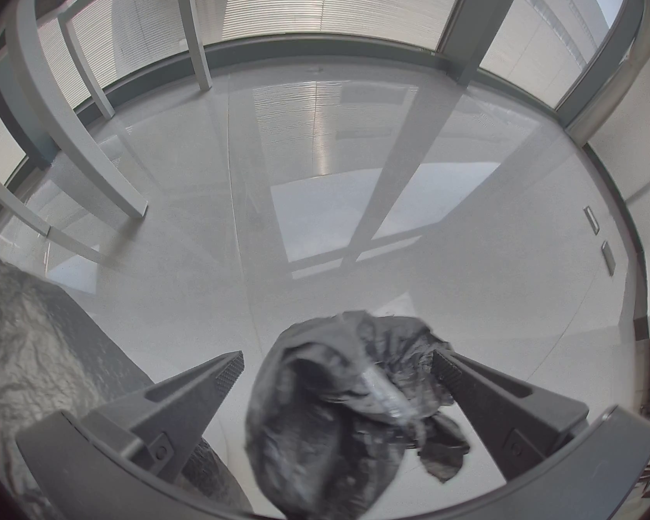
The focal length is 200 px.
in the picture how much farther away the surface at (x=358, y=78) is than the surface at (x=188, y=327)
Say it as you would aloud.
two hundred eight millimetres

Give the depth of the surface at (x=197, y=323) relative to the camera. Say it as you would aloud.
one hundred eighty-four millimetres

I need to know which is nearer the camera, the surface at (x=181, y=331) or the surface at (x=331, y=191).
the surface at (x=181, y=331)

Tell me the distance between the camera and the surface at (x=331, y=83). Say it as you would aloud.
three hundred sixty-eight millimetres

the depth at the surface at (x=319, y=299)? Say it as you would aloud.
two hundred one millimetres

